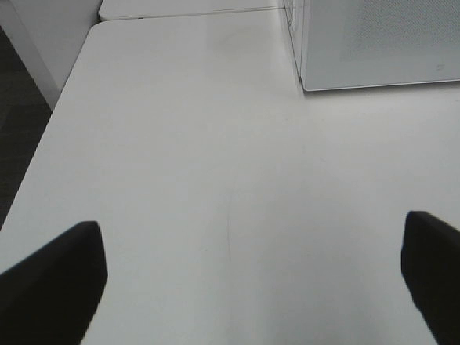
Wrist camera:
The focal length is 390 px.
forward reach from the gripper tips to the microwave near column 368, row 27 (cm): 35.7
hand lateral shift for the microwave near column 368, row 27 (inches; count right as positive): 5.6
